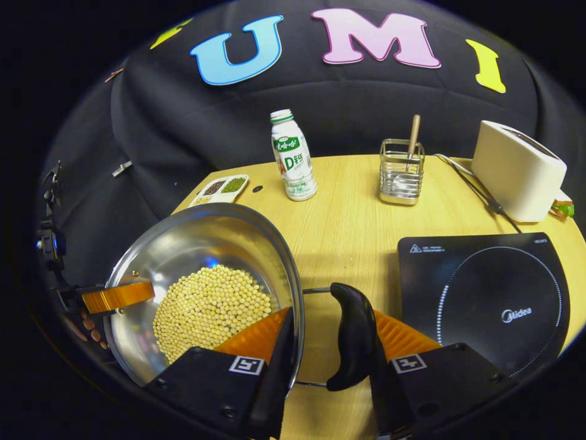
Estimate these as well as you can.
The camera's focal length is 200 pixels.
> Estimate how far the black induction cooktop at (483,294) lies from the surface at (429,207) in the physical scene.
Between the surface at (429,207) and the black induction cooktop at (483,294), the distance is 8.9 inches.
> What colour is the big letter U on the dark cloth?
Light blue
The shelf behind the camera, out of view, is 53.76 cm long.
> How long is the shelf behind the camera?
53.76 cm
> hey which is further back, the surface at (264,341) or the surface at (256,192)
When the surface at (264,341) and the surface at (256,192) are compared by camera distance, the farther is the surface at (256,192).
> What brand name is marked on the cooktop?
Midea
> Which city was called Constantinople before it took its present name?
Istanbul was formerly called Constantinople.
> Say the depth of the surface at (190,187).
The surface at (190,187) sits 30.4 inches from the camera.
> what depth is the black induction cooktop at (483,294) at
The z-distance from the camera to the black induction cooktop at (483,294) is 4.5 inches.
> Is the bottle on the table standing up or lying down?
The bottle is standing upright.
